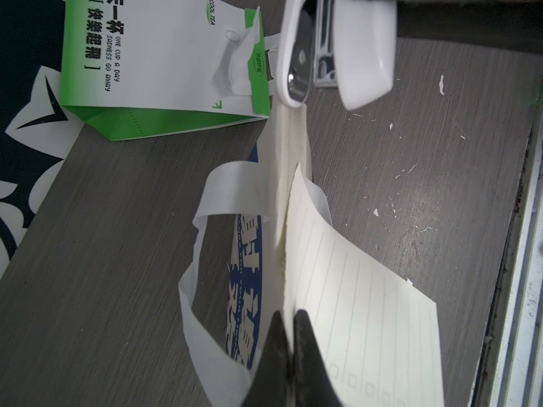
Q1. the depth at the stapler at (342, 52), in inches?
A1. about 2.7 inches

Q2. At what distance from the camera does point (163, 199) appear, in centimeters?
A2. about 37.8 centimeters

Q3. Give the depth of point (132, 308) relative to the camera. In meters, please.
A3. about 0.359 meters

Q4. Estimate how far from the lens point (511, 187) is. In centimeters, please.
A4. about 32.7 centimeters

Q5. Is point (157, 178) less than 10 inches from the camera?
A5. no

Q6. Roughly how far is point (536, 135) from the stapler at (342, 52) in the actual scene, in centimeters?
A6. about 48.3 centimeters

